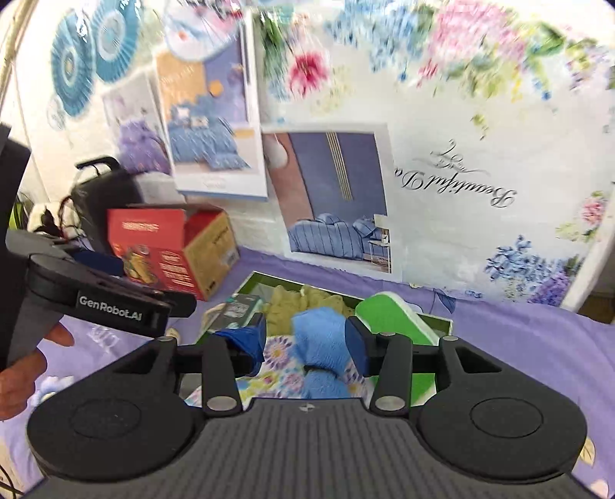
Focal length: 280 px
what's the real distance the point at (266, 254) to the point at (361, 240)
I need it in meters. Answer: They're about 0.187 meters apart.
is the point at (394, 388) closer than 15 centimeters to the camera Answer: yes
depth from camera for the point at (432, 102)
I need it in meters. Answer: The camera is 0.256 meters from the point at (432, 102).
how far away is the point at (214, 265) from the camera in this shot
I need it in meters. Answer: Approximately 0.478 meters.
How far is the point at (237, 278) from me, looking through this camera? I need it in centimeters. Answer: Estimated at 49.9 centimeters.
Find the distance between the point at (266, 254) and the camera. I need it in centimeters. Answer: Estimated at 51.4 centimeters.
